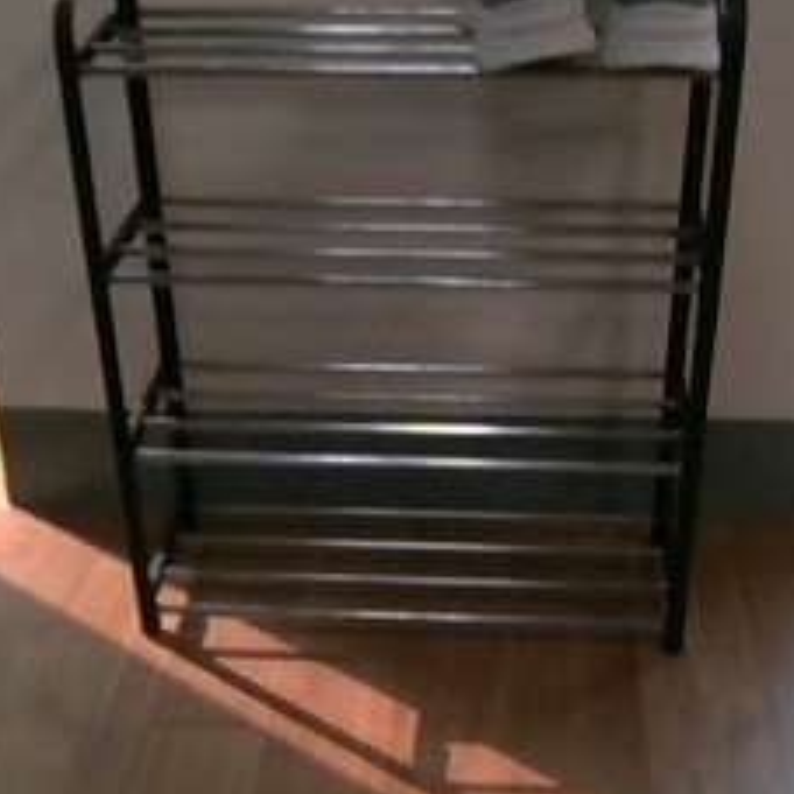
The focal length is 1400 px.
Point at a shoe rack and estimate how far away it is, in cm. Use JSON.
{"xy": [400, 529], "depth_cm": 134.2}
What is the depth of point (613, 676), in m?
1.142
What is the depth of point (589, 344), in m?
1.282
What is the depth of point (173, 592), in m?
1.239
